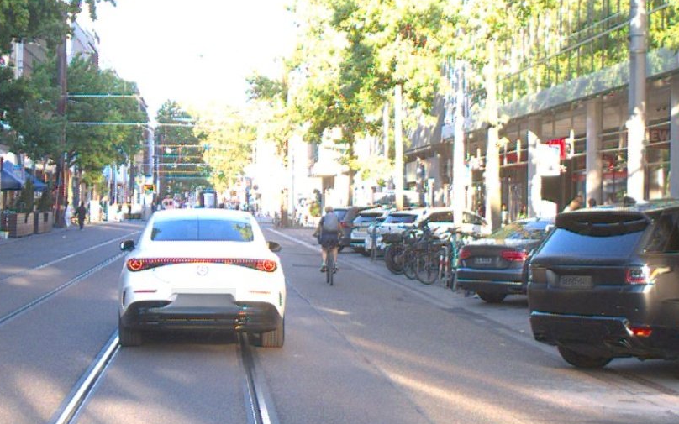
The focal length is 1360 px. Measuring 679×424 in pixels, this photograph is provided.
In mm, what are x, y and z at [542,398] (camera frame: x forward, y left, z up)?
(11770, -1722, -1519)

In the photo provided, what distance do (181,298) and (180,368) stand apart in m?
1.09

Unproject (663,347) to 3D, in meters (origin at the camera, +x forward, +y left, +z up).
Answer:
(13.42, -3.11, -1.24)

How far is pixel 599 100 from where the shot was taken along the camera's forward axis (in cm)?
3527

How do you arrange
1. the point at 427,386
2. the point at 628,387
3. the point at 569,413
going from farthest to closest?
the point at 628,387
the point at 427,386
the point at 569,413

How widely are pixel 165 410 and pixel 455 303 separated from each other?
14.7m

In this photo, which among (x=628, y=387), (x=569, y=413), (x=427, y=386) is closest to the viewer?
(x=569, y=413)

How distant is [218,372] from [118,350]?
2303 mm

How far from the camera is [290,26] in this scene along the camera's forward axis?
190ft

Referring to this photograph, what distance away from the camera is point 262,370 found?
13.2m

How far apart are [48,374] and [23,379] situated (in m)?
0.44

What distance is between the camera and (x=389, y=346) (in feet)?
51.4

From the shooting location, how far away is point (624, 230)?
13.6 meters

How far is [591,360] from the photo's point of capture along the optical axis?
49.0 feet

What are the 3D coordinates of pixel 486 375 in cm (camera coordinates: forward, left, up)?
(1326, -141, -151)

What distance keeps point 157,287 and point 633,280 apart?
15.3 ft

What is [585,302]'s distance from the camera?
13.7m

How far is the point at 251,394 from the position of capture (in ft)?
36.9

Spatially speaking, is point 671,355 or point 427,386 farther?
point 671,355

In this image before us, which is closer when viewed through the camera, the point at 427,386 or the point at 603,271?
the point at 427,386

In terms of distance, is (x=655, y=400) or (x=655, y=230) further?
(x=655, y=230)

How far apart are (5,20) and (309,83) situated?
20206 millimetres

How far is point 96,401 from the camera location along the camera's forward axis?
34.8ft
